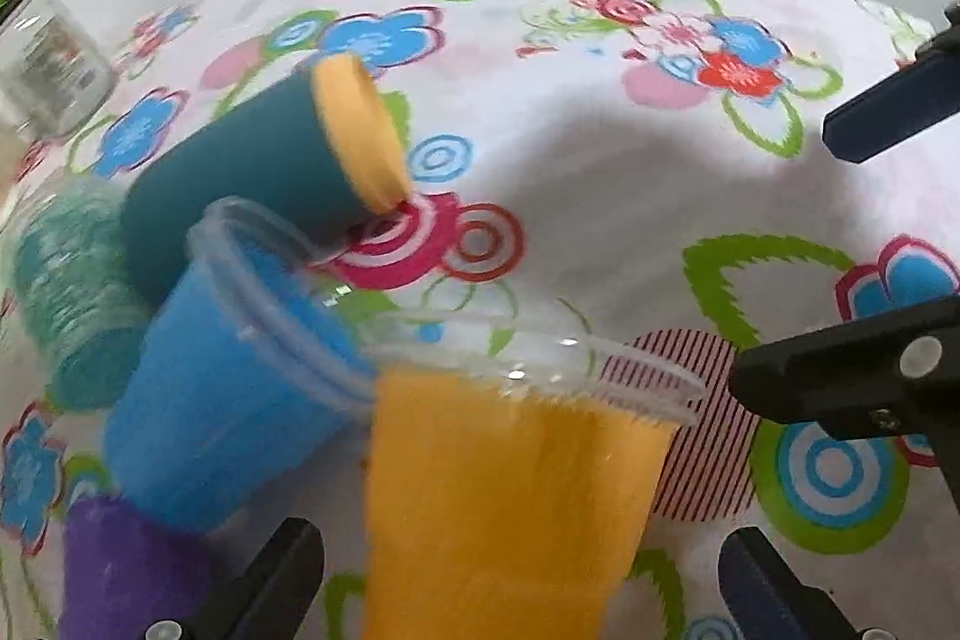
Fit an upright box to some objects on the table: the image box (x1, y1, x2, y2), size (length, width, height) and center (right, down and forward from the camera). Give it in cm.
1. blue plastic cup: [103, 198, 373, 533], [9.0, 7.9, 7.2], [-7.8, 1.3, 14.3] cm

